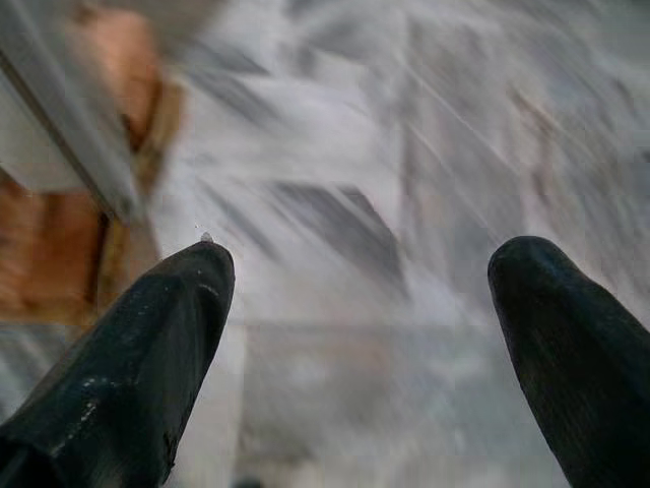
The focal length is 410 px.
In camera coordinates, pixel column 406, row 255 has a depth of 89.6cm.
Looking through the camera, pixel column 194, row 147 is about 92.4cm away.
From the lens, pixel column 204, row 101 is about 98.1cm away.
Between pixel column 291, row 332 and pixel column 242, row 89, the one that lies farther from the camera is pixel column 242, row 89.
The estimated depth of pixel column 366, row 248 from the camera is 89.0cm.
